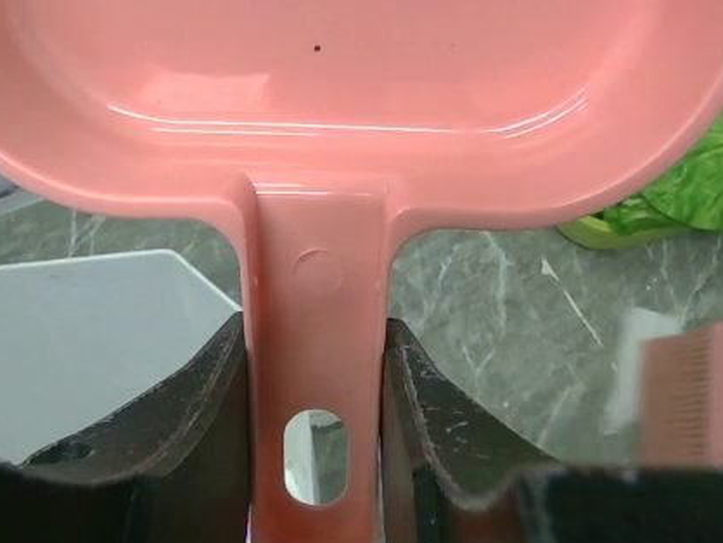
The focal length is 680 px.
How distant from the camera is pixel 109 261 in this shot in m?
0.333

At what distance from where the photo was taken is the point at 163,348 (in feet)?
1.288

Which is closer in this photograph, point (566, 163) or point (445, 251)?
point (566, 163)

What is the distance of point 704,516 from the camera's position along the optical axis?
0.033 m

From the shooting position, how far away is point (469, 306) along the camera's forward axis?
615 mm

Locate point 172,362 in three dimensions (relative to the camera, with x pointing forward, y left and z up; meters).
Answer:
(0.404, 0.113, -0.054)

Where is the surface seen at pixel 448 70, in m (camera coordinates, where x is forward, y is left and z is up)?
(0.131, -0.017, 0.039)

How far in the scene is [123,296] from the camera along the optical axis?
0.354m

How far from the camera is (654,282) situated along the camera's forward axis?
61.8 cm

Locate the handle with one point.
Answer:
(315, 405)

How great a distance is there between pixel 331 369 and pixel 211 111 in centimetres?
5.7

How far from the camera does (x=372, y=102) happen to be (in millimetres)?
134

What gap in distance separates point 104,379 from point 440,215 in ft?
1.138

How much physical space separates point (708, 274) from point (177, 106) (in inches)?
23.63

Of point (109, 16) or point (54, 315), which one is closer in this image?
point (109, 16)

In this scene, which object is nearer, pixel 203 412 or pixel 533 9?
pixel 203 412

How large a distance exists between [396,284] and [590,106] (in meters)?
0.501

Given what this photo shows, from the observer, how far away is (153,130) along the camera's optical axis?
0.135 metres
